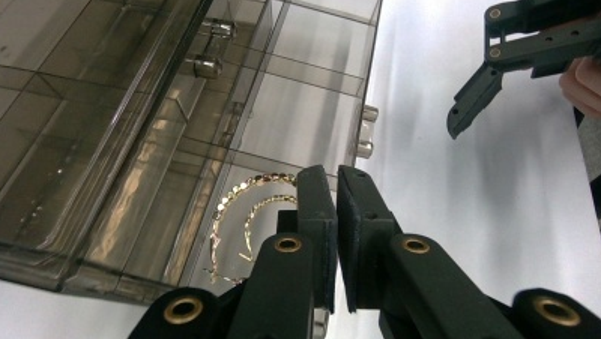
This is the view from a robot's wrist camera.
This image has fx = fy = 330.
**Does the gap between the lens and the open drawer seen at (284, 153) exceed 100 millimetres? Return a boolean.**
True

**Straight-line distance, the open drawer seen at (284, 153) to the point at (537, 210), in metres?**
0.178 metres

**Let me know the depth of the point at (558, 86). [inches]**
10.5 inches

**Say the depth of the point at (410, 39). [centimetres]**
28.3 centimetres

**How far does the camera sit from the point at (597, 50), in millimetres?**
158 millimetres

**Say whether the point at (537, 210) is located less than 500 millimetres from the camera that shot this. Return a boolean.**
True

